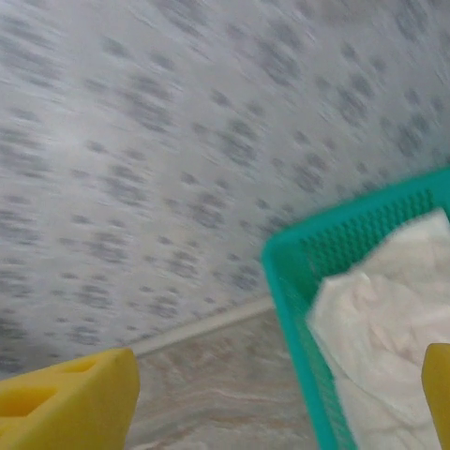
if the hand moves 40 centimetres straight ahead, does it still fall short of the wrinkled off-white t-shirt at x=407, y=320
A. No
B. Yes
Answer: A. No
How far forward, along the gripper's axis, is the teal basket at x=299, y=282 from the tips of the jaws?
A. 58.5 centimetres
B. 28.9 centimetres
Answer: B. 28.9 centimetres
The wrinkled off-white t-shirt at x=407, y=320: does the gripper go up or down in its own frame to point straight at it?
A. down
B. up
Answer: A. down
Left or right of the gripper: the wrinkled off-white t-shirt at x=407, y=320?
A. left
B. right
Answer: B. right
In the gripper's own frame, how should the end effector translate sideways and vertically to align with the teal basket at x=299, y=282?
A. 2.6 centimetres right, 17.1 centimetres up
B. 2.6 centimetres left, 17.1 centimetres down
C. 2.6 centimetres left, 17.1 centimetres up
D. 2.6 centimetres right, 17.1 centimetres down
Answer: D. 2.6 centimetres right, 17.1 centimetres down
